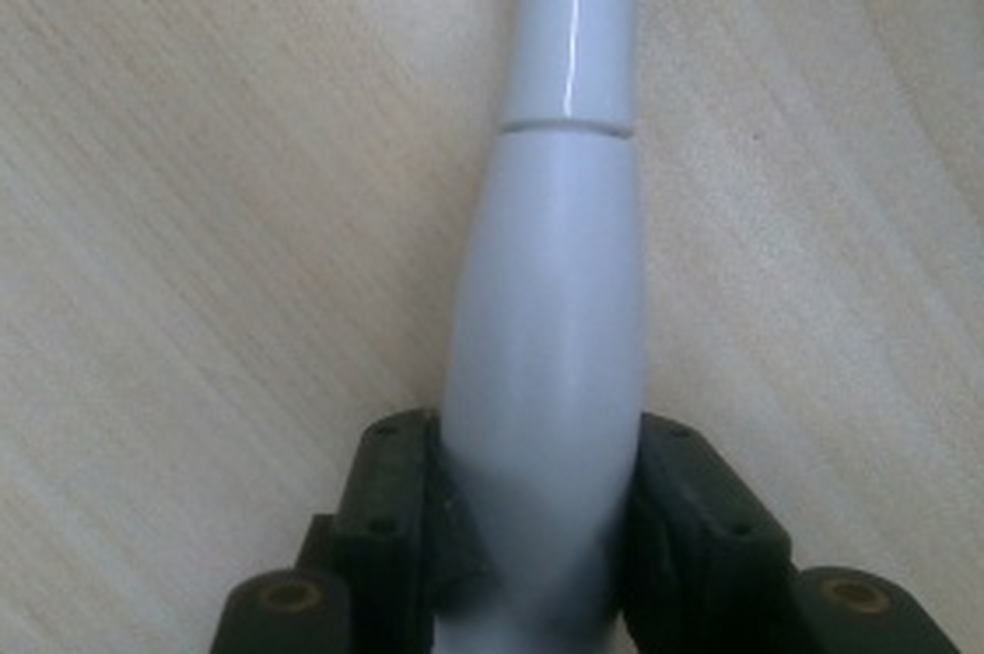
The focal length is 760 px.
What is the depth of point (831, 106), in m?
0.102
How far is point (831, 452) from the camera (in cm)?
11.4
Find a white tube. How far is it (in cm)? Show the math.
Pixel: (541, 424)
Edges: (442, 412), (634, 429)
Size in pixels = √((634 − 442)² + (429 − 412)²) = 193 px
True size ≈ 2.2 cm
Distance from the camera = focal length × true size ÷ size in pixels = 760 × 2.2 ÷ 193 = 8.7 cm
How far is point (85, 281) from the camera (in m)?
0.109
